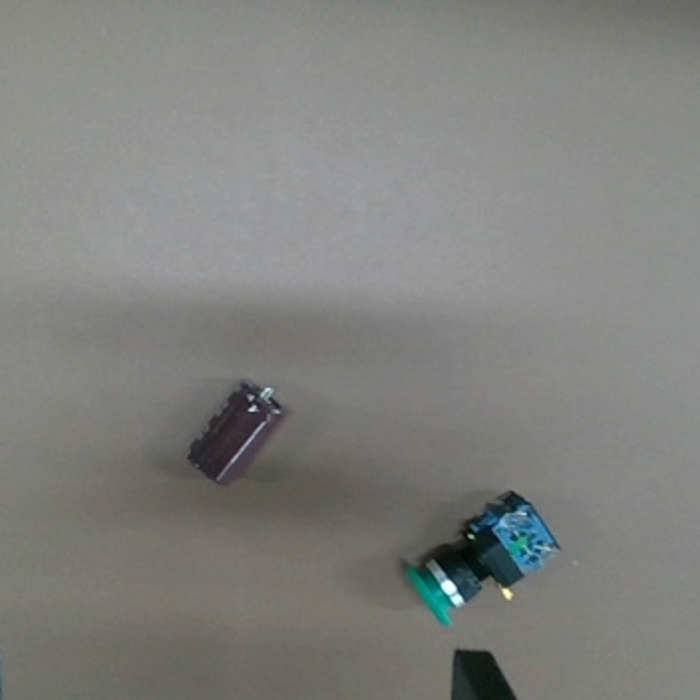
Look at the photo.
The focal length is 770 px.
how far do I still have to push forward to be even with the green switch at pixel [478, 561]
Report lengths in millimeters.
250 millimeters along the approach axis.
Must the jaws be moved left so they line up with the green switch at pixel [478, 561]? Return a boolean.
false
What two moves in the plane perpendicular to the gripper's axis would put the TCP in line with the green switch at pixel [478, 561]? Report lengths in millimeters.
Go 120 millimeters right and 67 millimeters down.
